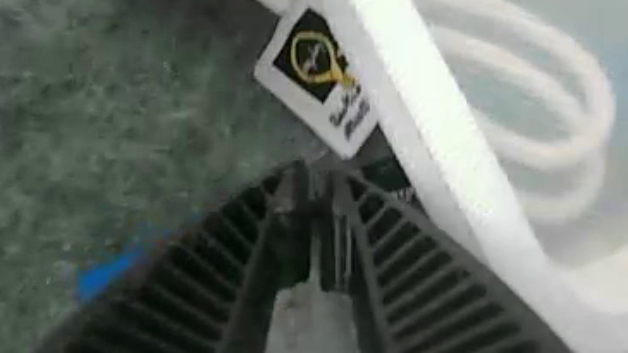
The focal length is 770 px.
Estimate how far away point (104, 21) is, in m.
0.17
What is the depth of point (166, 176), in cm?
16.3
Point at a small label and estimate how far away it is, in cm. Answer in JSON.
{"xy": [305, 64], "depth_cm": 16.9}
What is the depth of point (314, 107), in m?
0.17
